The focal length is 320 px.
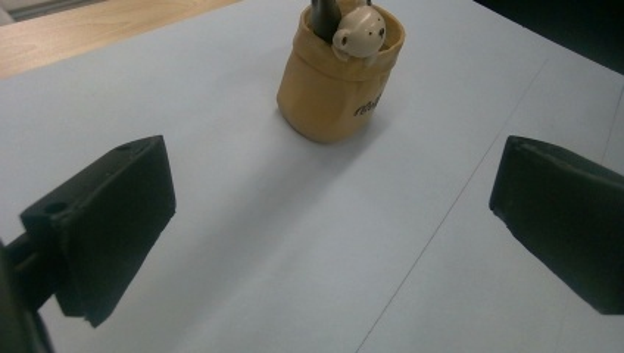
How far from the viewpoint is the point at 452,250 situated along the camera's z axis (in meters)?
0.217

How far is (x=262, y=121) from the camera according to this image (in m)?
0.253

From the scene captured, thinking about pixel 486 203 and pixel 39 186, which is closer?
pixel 39 186

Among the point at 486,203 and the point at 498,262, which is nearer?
the point at 498,262

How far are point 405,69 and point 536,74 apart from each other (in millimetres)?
181

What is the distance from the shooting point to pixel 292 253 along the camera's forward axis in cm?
19.4

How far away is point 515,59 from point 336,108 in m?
0.310

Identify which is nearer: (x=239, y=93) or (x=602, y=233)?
(x=602, y=233)

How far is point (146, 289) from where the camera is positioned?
0.168 meters

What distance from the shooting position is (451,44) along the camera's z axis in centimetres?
38.4

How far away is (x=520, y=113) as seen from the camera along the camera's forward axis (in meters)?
0.328

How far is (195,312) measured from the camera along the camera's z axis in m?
0.165

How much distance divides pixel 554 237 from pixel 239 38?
1.012 feet

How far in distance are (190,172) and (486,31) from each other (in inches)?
16.59

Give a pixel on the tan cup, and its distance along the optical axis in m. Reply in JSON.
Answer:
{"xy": [339, 81], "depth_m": 0.205}

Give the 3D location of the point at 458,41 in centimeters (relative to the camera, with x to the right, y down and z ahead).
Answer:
(18.1, -16.7, 39.2)

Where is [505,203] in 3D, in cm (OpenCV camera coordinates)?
(4.9, 0.7, 8.1)

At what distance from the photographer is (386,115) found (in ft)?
0.937
